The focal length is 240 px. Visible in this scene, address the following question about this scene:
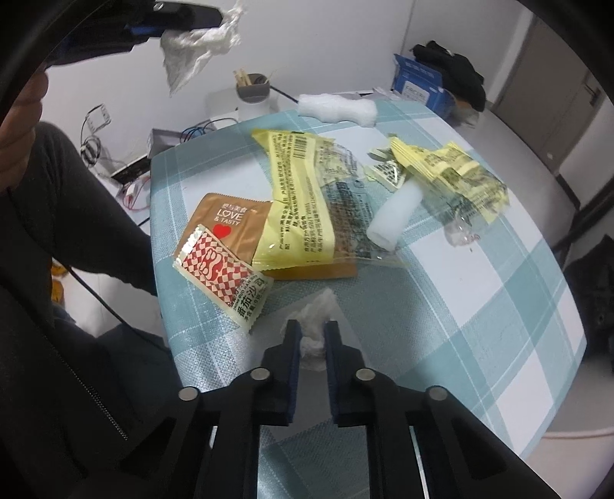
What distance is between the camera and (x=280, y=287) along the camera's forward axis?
0.481 ft

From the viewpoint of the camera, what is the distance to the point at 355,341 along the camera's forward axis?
135 mm

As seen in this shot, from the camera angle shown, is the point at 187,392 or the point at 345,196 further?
the point at 345,196

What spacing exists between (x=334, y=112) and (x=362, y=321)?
0.680 feet

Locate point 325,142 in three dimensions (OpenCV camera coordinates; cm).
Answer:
(1.1, -10.5, 18.2)

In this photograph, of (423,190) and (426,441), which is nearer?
(426,441)

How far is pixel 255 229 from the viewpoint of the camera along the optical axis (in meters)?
0.16

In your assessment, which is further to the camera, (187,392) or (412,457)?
(187,392)

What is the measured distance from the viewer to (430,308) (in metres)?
0.14

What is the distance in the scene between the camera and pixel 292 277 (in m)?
0.15

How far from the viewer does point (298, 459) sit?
0.336 ft

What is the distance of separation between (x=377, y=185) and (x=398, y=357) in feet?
0.45

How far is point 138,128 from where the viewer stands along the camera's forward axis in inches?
22.22

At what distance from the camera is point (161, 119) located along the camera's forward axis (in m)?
0.60

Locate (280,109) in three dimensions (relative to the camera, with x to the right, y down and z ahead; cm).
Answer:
(-11.7, -56.7, 71.2)

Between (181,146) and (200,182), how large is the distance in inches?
2.89

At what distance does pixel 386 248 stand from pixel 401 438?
0.12 metres

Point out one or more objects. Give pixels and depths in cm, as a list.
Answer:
- red-and-white checked sauce packet (221, 273): 13.9 cm
- yellow wrapper (297, 200): 14.9 cm
- small white paper wad (316, 319): 13.3 cm
- white tube (393, 215): 15.1 cm
